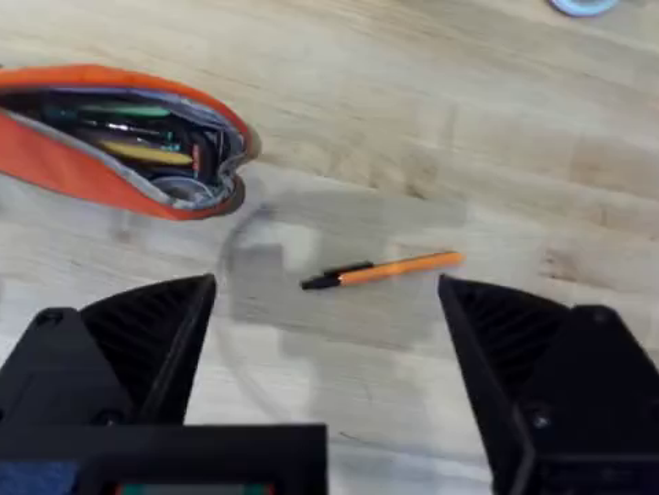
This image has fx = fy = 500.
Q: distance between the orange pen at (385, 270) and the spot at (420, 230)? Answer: around 49 mm
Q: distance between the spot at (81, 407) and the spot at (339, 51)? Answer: around 387 mm
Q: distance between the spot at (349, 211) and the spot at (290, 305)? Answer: around 97 mm
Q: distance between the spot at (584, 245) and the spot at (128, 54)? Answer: around 434 mm
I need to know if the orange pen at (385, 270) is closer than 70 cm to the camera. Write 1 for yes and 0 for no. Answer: 1
